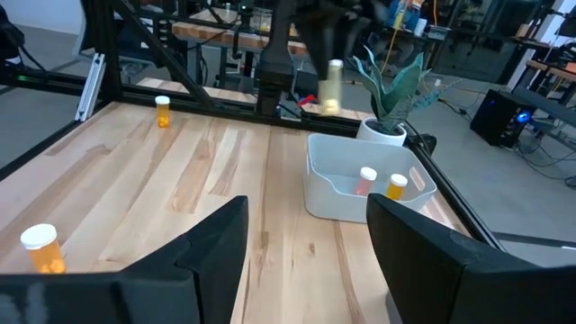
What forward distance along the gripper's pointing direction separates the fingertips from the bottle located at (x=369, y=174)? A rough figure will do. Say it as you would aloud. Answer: Thirty-four centimetres
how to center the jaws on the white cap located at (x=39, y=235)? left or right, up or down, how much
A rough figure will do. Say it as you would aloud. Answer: Twenty-five centimetres to the left, then eleven centimetres down
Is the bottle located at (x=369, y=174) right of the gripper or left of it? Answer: Right
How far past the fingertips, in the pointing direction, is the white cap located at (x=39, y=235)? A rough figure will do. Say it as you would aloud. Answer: Fourteen centimetres
